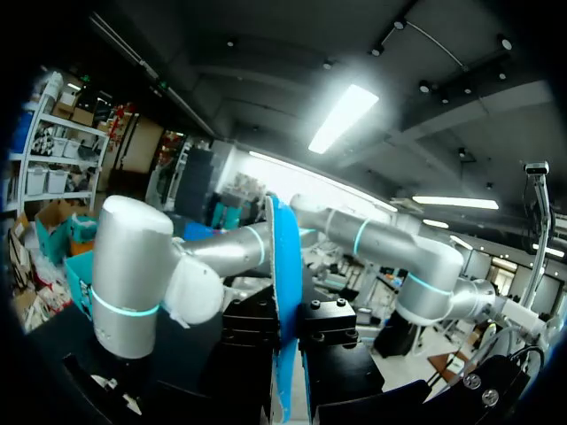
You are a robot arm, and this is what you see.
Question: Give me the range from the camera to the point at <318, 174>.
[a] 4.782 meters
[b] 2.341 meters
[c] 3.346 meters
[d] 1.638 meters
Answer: [a]

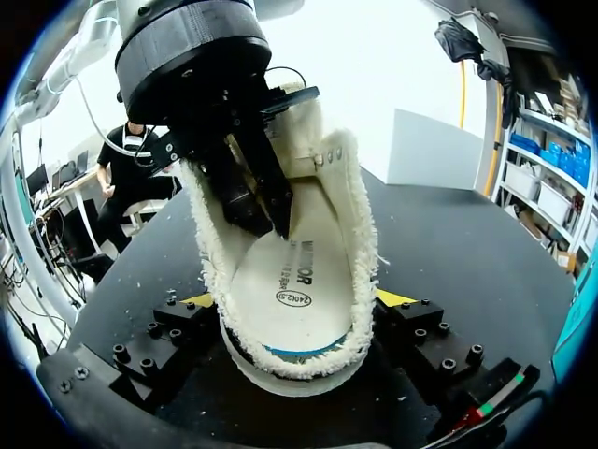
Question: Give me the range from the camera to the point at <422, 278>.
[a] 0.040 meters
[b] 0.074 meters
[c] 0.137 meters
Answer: [c]

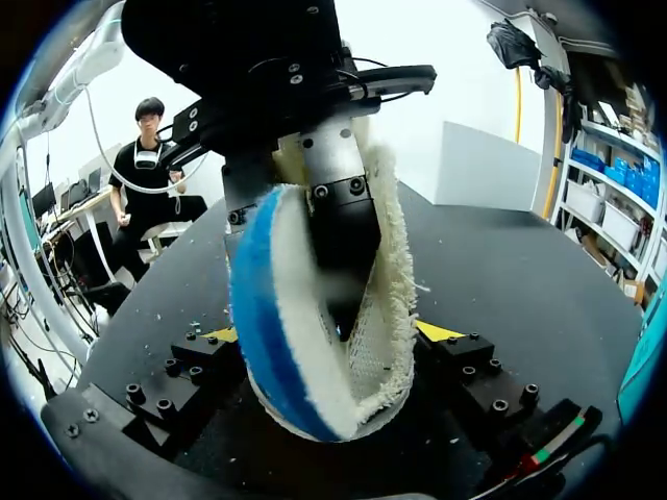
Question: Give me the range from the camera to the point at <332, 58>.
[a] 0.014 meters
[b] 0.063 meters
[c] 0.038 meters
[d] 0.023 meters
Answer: [b]

